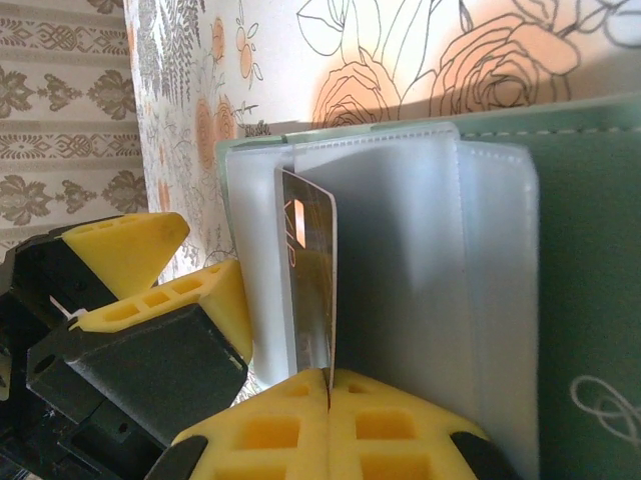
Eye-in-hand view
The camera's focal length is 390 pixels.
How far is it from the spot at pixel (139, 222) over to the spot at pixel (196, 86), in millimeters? ~84 millimeters.
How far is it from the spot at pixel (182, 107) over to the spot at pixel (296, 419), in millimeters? ~245 millimeters.
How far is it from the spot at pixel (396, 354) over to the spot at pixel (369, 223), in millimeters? ~30 millimeters.
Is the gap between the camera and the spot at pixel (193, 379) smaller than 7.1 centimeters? No.
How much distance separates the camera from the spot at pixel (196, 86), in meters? ~0.222 meters.
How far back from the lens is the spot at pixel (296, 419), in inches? ~2.7 inches.
